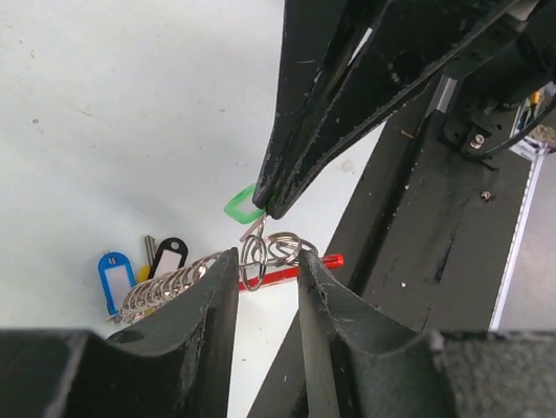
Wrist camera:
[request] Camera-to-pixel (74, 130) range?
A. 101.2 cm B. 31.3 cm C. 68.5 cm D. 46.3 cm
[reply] B. 31.3 cm
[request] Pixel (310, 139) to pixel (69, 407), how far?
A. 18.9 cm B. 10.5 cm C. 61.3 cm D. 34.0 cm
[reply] B. 10.5 cm
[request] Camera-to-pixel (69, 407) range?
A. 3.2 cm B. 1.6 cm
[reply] A. 3.2 cm
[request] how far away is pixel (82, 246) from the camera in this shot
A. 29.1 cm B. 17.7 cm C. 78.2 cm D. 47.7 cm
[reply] A. 29.1 cm
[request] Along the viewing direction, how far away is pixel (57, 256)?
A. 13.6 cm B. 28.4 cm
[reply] B. 28.4 cm
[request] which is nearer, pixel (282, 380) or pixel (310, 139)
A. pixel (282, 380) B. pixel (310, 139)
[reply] B. pixel (310, 139)
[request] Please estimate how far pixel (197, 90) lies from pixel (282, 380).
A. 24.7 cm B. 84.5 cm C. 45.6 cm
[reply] A. 24.7 cm
